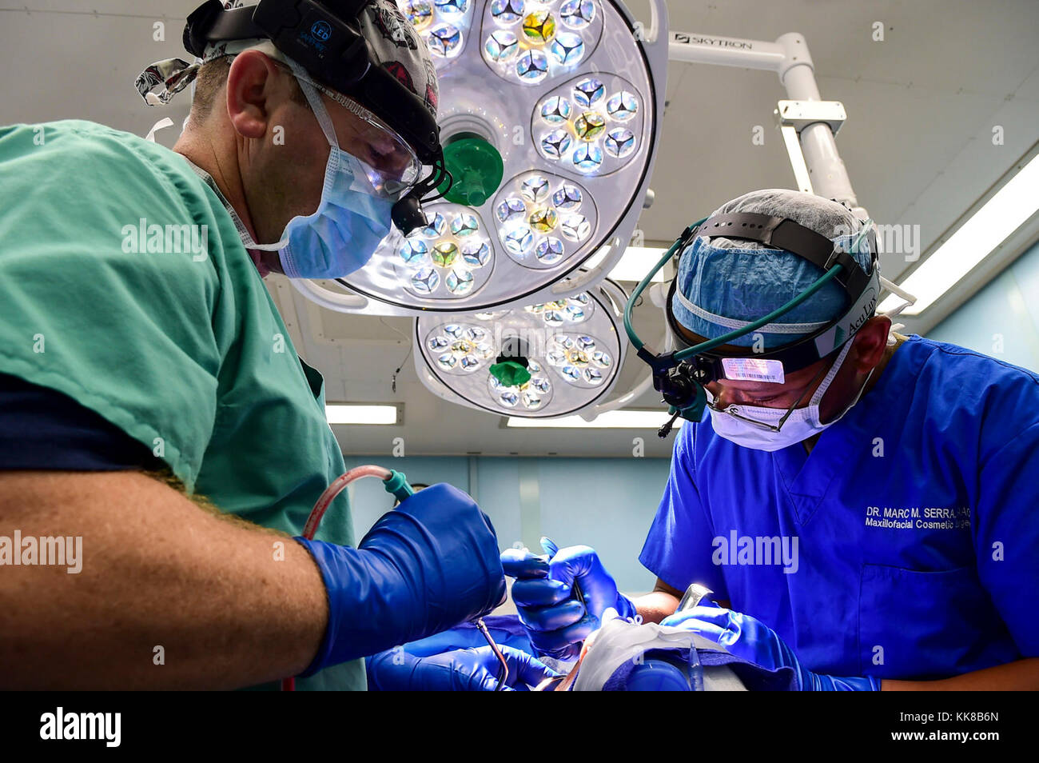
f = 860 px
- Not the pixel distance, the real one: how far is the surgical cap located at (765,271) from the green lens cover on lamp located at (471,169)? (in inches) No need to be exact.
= 12
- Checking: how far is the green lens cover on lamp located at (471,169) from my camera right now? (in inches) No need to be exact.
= 35
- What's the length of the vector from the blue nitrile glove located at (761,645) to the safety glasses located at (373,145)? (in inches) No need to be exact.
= 20
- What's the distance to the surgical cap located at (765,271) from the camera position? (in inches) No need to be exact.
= 32
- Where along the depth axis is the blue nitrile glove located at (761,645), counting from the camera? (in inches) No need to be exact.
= 27
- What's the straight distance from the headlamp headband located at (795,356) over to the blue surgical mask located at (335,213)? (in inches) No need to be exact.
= 17
